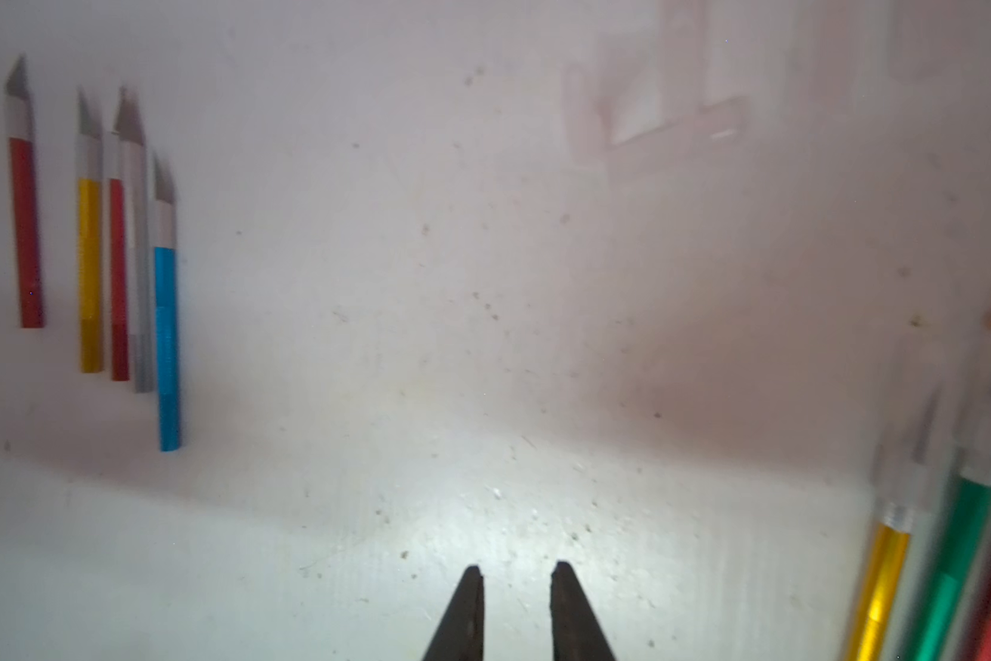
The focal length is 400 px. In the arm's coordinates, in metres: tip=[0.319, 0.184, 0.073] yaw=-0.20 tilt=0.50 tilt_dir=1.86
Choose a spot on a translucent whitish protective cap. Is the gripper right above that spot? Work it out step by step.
Translucent whitish protective cap: at (912, 458)
Spot straight below the gripper: (564, 494)
Gap right in the picture ≈ 0.111 m
Gap up in the picture ≈ 0.021 m
Picture right, in the arm's axes = (cos(yaw), sin(yaw)) = (cos(-0.20), sin(-0.20)) = (0.980, -0.199)
Picture up, in the arm's axes = (-sin(yaw), cos(yaw)) = (0.199, 0.980)
Move = gap right × picture right + gap up × picture up = 0.111 × (0.980, -0.199) + 0.021 × (0.199, 0.980) = (0.113, -0.002) m
New position = tip + move = (0.319, 0.184) + (0.113, -0.002) = (0.432, 0.182) m
Length of the move = √(0.113² + (-0.002)²) = 0.113 m
Lined up (within 0.02 m)? 0.113 ≥ 0.02, so no
